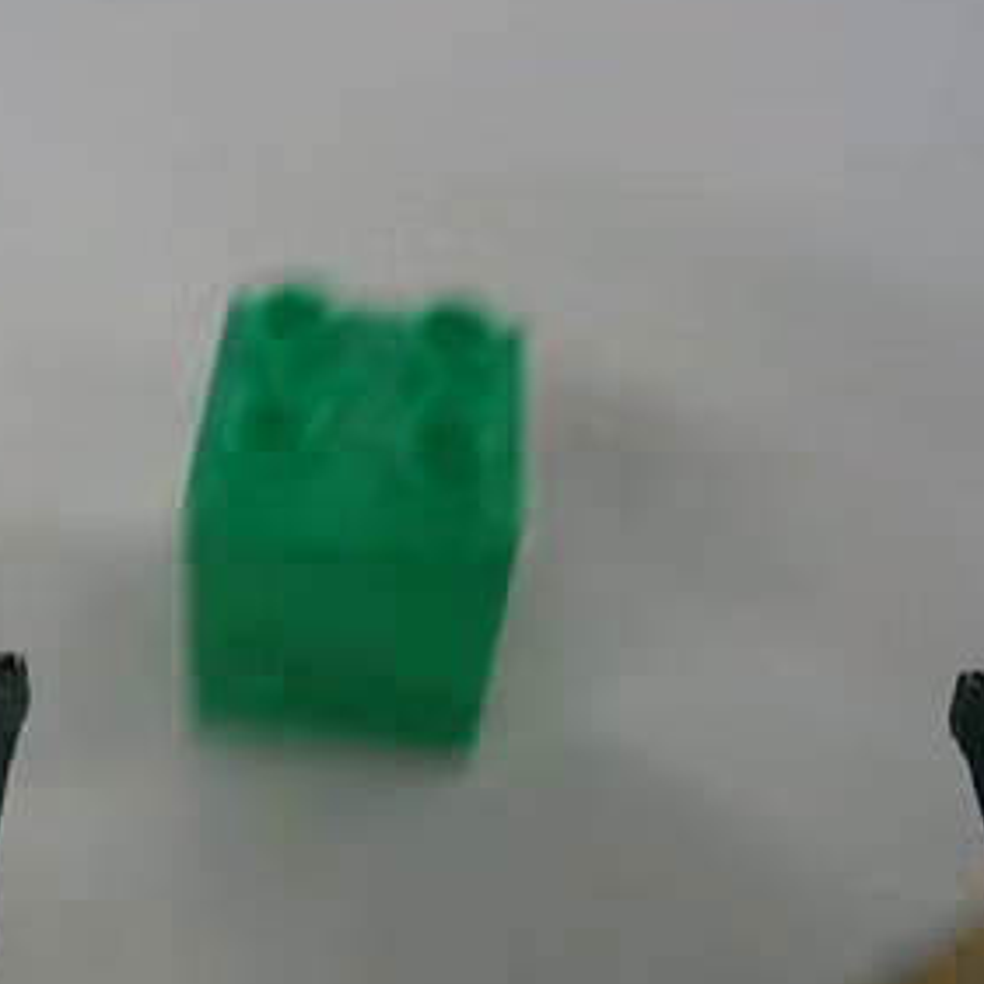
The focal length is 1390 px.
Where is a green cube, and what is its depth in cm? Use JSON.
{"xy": [351, 495], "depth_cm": 12.6}
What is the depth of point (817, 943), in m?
0.13
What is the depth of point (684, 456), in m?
0.17
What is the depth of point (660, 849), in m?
0.14
